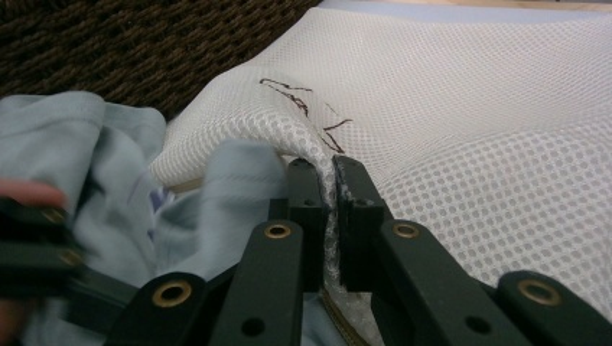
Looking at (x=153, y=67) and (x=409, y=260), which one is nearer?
(x=409, y=260)

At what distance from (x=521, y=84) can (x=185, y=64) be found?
0.272 metres

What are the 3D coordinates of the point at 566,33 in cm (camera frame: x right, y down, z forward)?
(21.4, -11.4, 25.6)

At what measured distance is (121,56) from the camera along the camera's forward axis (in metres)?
0.228

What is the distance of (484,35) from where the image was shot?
0.282 m

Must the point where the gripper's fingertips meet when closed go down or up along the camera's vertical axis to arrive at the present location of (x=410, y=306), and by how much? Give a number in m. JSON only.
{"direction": "down", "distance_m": 0.018}

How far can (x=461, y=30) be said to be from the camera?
295 mm

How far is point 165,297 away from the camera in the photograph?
0.191 ft

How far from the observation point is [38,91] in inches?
7.74

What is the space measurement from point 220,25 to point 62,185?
0.650 feet

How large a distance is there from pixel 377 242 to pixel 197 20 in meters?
0.264

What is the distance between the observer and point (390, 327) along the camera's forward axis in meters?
0.072

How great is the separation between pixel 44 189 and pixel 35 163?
0.022 m

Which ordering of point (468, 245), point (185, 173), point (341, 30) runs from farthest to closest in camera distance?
1. point (341, 30)
2. point (185, 173)
3. point (468, 245)

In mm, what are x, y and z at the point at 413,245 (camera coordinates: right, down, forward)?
(23, 16, 68)

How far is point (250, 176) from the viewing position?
120mm

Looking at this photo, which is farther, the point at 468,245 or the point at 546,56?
the point at 546,56

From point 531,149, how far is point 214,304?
5.38 inches

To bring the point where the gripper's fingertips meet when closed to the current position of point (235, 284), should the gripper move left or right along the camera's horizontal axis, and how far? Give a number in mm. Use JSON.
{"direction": "left", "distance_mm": 21}

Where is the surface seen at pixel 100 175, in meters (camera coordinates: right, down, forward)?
(-0.107, 0.001, 0.162)

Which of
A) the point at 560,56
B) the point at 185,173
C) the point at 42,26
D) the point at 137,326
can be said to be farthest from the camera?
the point at 560,56

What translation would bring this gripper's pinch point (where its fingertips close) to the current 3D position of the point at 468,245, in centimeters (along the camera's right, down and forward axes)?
(5.0, 2.0, 0.0)

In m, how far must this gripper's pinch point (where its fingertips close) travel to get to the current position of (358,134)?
0.132

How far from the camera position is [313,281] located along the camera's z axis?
84 millimetres

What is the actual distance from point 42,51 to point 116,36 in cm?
4.6

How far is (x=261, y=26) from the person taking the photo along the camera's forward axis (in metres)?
0.324

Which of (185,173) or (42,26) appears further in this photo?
(42,26)
